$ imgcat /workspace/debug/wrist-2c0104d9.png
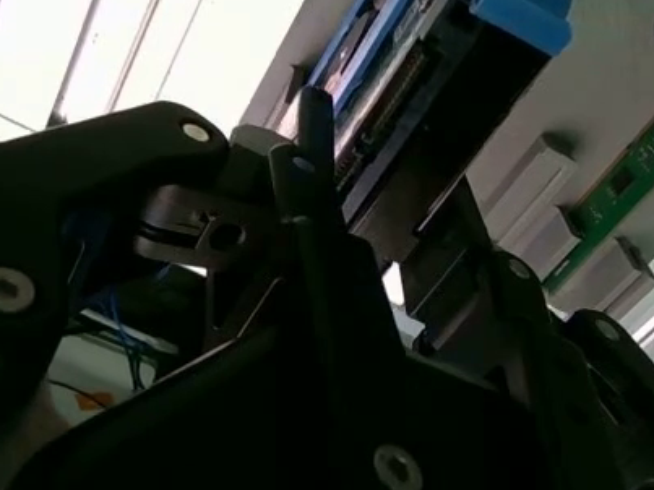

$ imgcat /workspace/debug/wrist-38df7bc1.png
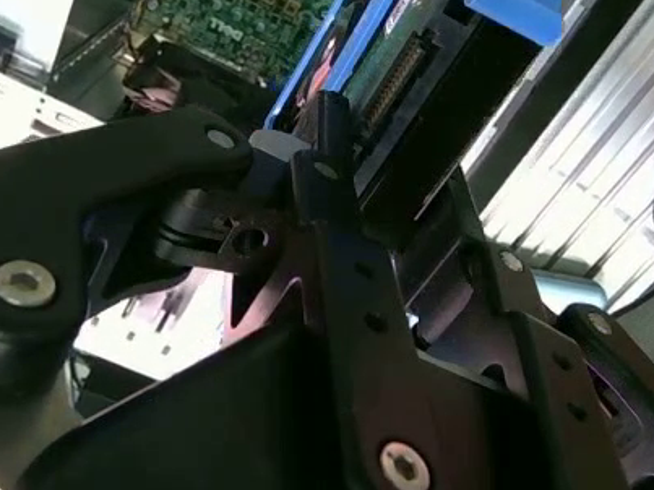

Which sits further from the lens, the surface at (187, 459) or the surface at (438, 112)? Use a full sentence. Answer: Depth comparison of the surface at (438, 112) and the surface at (187, 459): the farther is the surface at (438, 112).
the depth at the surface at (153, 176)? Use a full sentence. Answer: The surface at (153, 176) is at a depth of 9.5 centimeters.
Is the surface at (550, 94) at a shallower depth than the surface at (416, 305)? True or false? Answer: False.
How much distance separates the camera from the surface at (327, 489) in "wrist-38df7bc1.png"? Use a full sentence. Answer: The surface at (327, 489) in "wrist-38df7bc1.png" is at a depth of 6.7 centimeters.
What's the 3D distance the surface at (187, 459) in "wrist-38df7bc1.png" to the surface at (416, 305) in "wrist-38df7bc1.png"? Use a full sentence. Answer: The distance separating the surface at (187, 459) in "wrist-38df7bc1.png" and the surface at (416, 305) in "wrist-38df7bc1.png" is roughly 8.1 centimeters.
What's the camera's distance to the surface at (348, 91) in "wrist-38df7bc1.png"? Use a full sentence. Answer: The camera is separated from the surface at (348, 91) in "wrist-38df7bc1.png" by 15.6 centimeters.
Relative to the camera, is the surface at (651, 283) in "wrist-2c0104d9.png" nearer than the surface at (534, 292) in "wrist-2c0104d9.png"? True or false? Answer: False.
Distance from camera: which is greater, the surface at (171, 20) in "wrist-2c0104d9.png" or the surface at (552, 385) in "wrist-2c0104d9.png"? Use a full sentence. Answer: For the surface at (171, 20) in "wrist-2c0104d9.png" versus the surface at (552, 385) in "wrist-2c0104d9.png", the deeper object is the surface at (171, 20) in "wrist-2c0104d9.png".
